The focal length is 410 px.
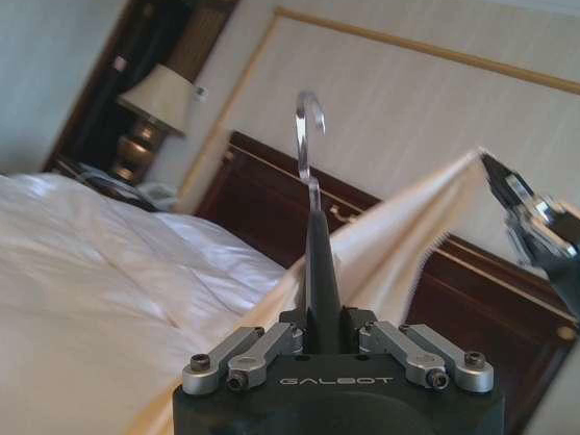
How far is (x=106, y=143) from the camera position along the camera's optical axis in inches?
138.06

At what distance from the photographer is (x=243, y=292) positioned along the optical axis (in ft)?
4.07

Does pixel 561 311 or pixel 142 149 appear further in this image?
pixel 142 149

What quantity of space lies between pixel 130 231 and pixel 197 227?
2.105 feet

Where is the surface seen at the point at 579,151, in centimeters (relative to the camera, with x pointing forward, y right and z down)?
(162.3, 117.5, -26.9)

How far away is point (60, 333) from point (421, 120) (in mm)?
1750

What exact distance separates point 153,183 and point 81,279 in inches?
63.04

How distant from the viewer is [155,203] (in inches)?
91.25

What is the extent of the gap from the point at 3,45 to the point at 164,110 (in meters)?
1.47

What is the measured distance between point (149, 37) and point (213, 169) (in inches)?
68.21

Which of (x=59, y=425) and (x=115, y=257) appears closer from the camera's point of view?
(x=59, y=425)

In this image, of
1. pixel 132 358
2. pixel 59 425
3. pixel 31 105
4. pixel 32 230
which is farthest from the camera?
pixel 31 105

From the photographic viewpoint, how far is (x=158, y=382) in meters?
0.72

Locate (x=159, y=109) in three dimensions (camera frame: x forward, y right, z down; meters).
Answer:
(2.403, -0.753, -0.624)

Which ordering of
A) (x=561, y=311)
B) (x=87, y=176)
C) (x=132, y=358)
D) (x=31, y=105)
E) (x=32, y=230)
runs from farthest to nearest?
(x=31, y=105) > (x=87, y=176) > (x=561, y=311) > (x=32, y=230) > (x=132, y=358)

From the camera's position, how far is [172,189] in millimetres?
2508

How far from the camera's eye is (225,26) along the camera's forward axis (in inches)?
108.11

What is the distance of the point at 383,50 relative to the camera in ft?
7.04

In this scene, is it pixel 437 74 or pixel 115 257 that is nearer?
pixel 115 257

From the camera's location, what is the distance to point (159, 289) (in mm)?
1062

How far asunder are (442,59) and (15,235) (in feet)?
6.22

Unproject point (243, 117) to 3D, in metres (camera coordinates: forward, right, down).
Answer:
(2.490, -0.281, -0.604)

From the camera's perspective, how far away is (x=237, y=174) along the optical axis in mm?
2340
